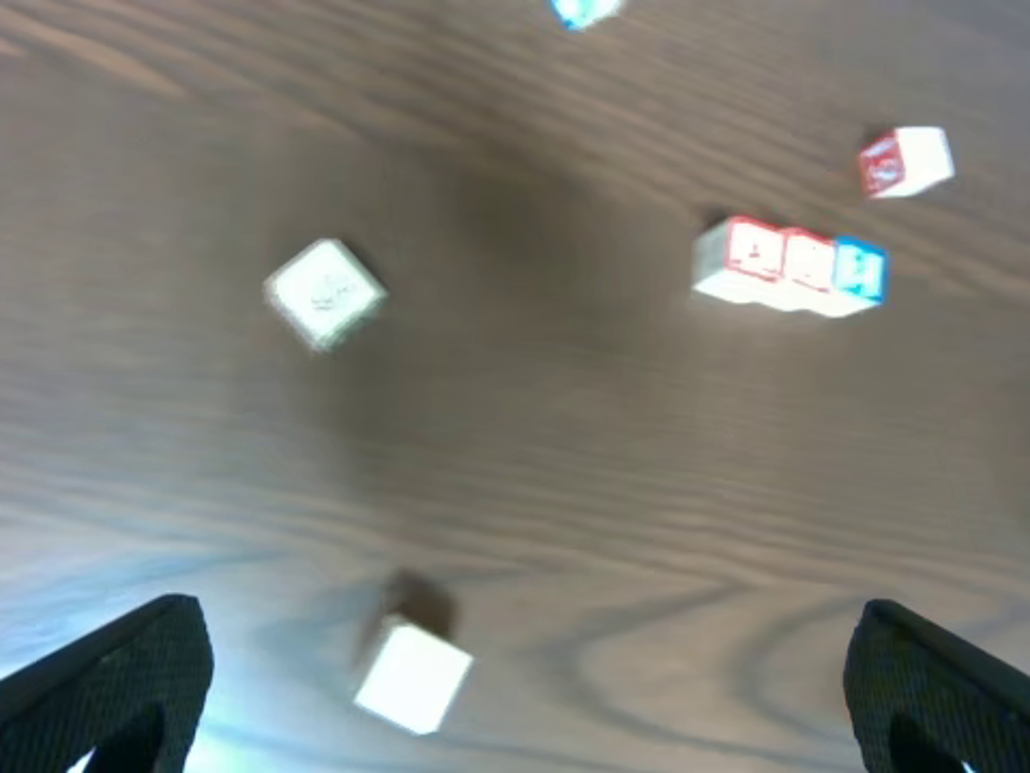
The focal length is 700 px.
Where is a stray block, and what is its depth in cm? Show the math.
Location: (419, 666)
Edges: (389, 721), (432, 634)
Apparent span = sqrt((432 - 389)^2 + (721 - 634)^2) = 97 px
Actual span ≈ 3.4 cm
Distance = focal length * actual span / apparent span = 700 * 3.4 / 97 = 24.5 cm
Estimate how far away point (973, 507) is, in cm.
39.4
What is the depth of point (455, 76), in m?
0.33
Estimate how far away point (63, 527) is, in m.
0.25
